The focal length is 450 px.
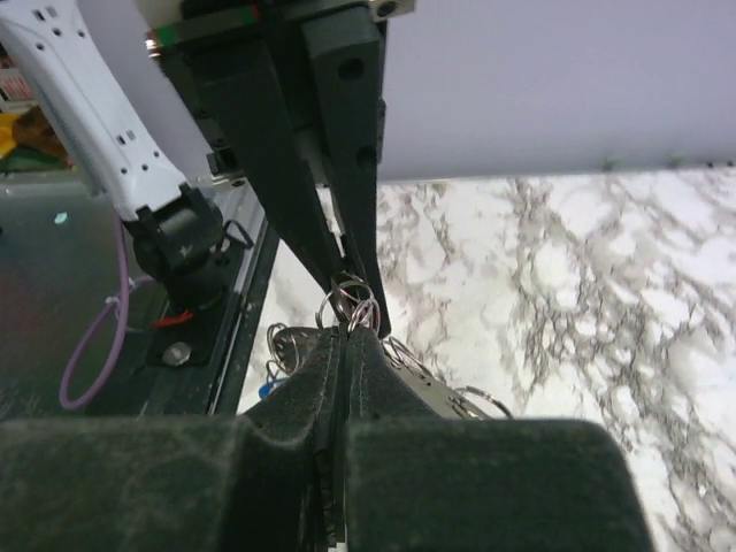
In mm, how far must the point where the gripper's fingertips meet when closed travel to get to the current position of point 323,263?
34

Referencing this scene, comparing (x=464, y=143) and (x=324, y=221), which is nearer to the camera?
(x=324, y=221)

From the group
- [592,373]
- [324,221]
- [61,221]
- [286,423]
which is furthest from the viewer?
[61,221]

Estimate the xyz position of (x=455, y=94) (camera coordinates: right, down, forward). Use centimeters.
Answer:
(12.3, -27.0, 65.6)

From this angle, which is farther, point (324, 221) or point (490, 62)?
point (490, 62)

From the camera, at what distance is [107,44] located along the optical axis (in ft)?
2.007

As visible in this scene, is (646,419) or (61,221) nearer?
(646,419)

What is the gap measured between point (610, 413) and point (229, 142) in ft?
1.343

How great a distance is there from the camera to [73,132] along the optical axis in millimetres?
396

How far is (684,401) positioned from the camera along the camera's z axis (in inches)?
16.05

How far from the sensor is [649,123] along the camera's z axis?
0.681 meters

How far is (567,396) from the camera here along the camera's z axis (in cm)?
42.1

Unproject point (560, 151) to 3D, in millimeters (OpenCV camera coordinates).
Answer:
(302, -204, 716)

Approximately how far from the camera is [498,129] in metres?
0.692

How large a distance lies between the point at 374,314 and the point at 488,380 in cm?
29.6

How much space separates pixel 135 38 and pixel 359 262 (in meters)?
0.627

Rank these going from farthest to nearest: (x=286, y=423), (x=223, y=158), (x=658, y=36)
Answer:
(x=658, y=36) > (x=223, y=158) > (x=286, y=423)

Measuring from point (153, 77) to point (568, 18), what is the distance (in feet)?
1.900

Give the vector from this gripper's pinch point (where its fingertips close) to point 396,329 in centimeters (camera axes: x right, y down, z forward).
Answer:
(3.3, 3.5, 34.5)

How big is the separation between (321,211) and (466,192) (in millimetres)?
540

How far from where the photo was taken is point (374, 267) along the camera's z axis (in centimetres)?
17.5

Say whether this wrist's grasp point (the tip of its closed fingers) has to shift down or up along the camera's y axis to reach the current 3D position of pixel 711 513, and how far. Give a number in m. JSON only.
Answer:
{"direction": "down", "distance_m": 0.160}

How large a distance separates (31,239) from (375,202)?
0.713 metres

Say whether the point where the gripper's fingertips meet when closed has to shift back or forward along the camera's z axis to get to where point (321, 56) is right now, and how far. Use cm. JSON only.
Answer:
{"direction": "back", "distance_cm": 2.8}

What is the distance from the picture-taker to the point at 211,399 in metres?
0.456

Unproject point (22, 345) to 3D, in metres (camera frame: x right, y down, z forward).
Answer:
(-0.406, 0.077, 0.518)

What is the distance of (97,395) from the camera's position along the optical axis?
1.510 feet
